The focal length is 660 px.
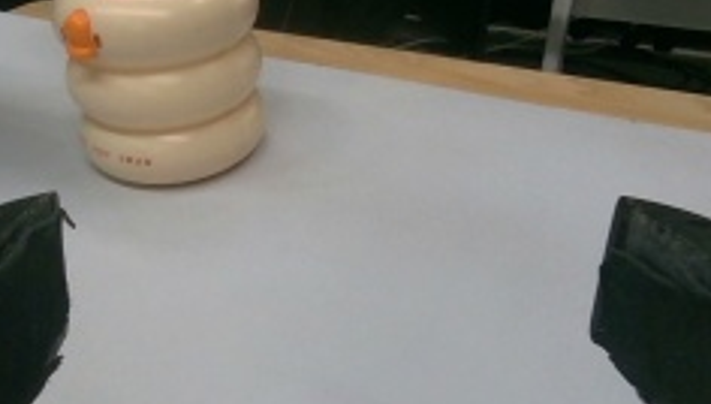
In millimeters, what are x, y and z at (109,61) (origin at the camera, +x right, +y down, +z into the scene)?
(-111, -64, 284)

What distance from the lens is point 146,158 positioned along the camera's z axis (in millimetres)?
312

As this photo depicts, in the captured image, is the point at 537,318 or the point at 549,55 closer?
the point at 537,318

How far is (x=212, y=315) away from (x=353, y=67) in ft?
0.973

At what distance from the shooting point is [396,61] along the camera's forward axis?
1.704ft

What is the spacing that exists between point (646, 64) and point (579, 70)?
0.219 m

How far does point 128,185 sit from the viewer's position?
0.332m

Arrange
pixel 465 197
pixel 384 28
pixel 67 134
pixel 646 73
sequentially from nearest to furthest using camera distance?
1. pixel 465 197
2. pixel 67 134
3. pixel 646 73
4. pixel 384 28

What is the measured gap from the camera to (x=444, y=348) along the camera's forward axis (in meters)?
0.245

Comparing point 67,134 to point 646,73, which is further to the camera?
point 646,73

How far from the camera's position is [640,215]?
0.286ft

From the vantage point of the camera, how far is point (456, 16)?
185.9 cm

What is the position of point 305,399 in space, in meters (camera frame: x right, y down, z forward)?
(-0.017, 0.067, 0.222)

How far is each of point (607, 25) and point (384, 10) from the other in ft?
2.125

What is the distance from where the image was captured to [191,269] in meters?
0.277

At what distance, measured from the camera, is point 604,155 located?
36.0 centimetres

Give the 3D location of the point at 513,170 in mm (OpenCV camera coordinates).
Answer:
(78, -16, 346)

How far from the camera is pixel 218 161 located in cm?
32.8

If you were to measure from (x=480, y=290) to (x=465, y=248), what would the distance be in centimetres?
2.7

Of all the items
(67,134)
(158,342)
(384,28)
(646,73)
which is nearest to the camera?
(158,342)

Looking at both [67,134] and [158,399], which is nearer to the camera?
[158,399]

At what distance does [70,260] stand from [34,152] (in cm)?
11.4

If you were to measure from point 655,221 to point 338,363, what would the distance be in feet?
0.547
